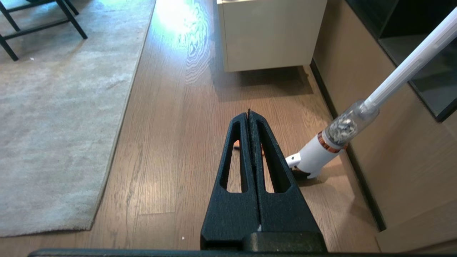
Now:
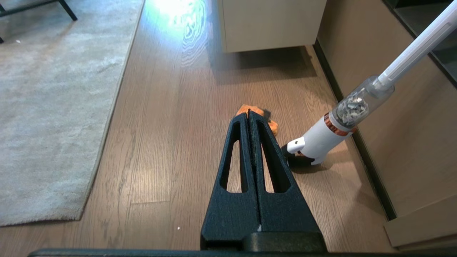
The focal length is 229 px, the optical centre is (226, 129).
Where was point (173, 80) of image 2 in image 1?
[177, 96]
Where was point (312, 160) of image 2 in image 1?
[308, 174]
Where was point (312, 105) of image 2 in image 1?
[308, 121]
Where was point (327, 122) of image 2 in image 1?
[321, 140]
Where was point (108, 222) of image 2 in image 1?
[117, 232]
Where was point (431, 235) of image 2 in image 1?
[415, 245]
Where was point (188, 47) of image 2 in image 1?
[192, 64]
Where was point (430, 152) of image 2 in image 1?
[413, 169]
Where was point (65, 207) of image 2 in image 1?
[77, 217]
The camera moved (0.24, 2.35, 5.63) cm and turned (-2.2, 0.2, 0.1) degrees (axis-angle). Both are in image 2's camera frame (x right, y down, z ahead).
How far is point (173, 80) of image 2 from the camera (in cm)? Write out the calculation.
Match in image 1: (177, 96)
Lens distortion: small
With the camera's turn undone = (177, 96) rotated by (2.2, -0.2, -0.1) degrees = (176, 87)
Disparity in y = 87 - 80 = 7 px, too small to triangulate
Depth: about 102.3 cm
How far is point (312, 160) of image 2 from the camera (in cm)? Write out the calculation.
Match in image 1: (308, 174)
Lens distortion: small
With the camera's turn undone = (308, 174) rotated by (2.2, -0.2, -0.1) degrees = (307, 165)
Disparity in x = 307 - 312 = -5 px, too small to triangulate
Depth: about 69.8 cm
